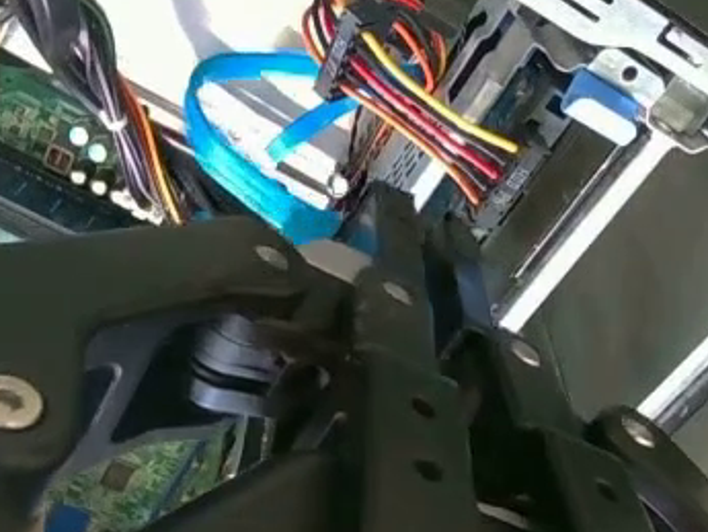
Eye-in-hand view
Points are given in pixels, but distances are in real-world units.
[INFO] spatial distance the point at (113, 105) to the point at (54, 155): 8.3 centimeters
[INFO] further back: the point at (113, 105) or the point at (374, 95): The point at (113, 105)
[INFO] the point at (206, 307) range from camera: 10.3 centimeters
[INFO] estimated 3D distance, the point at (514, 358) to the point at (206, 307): 5.4 centimeters
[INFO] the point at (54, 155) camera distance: 34.0 centimeters
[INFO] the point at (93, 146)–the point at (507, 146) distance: 20.7 centimeters
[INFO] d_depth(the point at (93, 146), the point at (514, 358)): 20.3 centimeters
